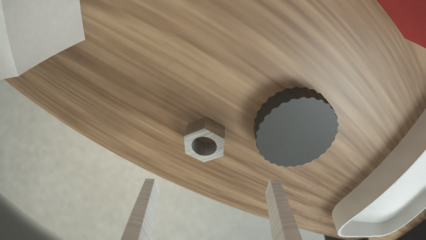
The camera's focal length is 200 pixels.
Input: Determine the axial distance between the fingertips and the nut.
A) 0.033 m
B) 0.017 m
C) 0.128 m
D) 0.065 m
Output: A)
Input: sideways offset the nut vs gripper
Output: Left: 0.007 m.
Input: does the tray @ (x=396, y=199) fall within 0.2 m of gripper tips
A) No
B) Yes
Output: A)
